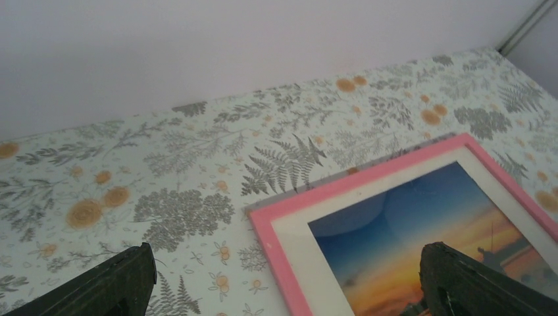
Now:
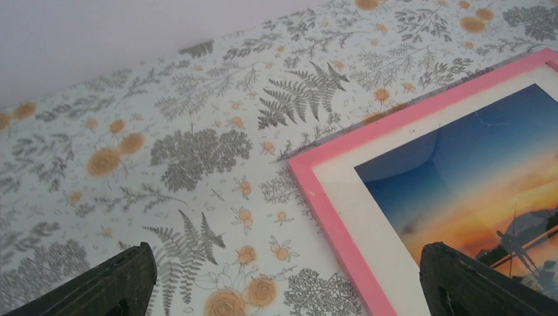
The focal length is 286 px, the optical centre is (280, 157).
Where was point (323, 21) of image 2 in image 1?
[307, 97]
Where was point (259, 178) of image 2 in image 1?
[238, 244]
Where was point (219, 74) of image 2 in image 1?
[209, 136]
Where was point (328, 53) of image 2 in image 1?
[310, 128]
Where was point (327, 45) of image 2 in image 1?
[309, 120]
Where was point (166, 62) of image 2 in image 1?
[159, 117]
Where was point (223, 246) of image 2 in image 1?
[198, 312]
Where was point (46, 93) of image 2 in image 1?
[32, 134]
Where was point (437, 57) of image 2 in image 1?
[401, 143]
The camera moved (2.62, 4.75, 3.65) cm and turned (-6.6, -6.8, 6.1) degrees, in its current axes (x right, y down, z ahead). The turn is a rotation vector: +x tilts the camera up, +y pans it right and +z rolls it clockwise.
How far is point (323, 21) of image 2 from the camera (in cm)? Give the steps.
Same point in image 1: (307, 97)
Lens distortion: small
With the camera's turn undone = (307, 97) rotated by (6.6, 6.8, -6.1) degrees = (334, 56)
Parallax in y = 56 − 21 = 35 px
Pixels from centre = 56 − 157 = -101 px
Depth = (focal length × move down − pixels from centre × move ahead) / parallax = (286 × 4.75 − (-101) × 3.65) / 35 = (1358.5 − (-368.65)) / 35 = 1727.15 / 35 = 49.3 cm
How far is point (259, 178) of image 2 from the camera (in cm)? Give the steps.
Same point in image 1: (238, 244)
Lens distortion: small
With the camera's turn undone = (238, 244) rotated by (6.6, 6.8, -6.1) degrees = (280, 211)
Parallax in y = 211 − 178 = 33 px
Pixels from centre = 211 − 157 = 54 px
Depth = (focal length × move down − pixels from centre × move ahead) / parallax = (286 × 4.75 − 54 × 3.65) / 33 = (1358.5 − 197.1) / 33 = 1161.4 / 33 = 35.2 cm
